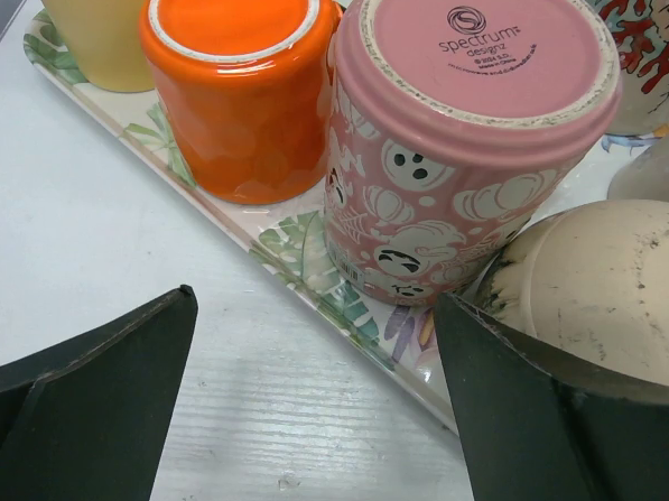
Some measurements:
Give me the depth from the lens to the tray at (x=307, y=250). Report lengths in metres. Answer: 0.225 metres
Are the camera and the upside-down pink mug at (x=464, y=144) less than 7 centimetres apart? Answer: No
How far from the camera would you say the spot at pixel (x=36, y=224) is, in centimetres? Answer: 22.8 centimetres
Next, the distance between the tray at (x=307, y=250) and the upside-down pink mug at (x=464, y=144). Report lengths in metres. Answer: 0.123 metres
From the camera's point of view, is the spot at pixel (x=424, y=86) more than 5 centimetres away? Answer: Yes
